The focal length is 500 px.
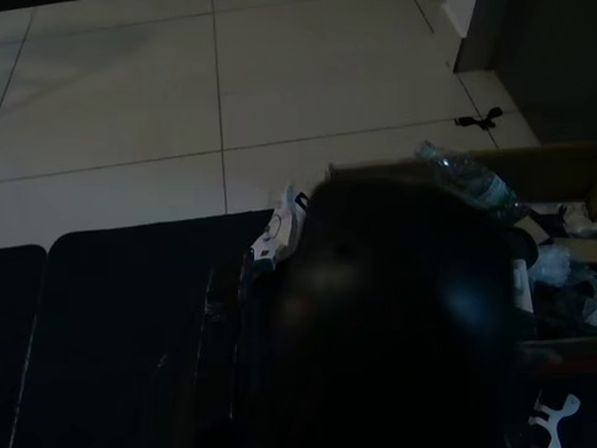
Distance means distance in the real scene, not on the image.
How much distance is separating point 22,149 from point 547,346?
954 mm

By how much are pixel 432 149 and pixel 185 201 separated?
1.412 feet

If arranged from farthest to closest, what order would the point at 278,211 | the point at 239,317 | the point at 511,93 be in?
the point at 511,93, the point at 278,211, the point at 239,317

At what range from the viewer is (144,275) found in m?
0.748

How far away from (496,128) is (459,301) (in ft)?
2.978

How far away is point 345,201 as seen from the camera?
0.111m

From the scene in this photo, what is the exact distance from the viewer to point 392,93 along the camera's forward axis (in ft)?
3.225

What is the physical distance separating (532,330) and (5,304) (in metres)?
0.727

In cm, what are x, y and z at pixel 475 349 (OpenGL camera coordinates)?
(3.2, -2.3, -9.1)

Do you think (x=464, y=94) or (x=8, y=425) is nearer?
(x=8, y=425)

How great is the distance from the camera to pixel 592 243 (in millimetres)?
640

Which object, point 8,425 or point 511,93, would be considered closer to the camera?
point 8,425

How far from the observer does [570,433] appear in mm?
595

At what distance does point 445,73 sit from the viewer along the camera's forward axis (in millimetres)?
1011

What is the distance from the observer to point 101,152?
0.929 meters

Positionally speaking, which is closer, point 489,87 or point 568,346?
point 568,346

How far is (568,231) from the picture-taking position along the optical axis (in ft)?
2.240

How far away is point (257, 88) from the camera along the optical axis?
1.010 meters

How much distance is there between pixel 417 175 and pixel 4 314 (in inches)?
25.17

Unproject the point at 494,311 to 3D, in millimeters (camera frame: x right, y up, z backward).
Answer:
(37, -16, -94)

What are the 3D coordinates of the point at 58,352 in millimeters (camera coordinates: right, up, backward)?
(-338, -181, -675)

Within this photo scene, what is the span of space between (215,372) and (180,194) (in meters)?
0.815

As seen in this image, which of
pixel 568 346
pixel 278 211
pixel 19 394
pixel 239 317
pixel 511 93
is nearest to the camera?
pixel 239 317
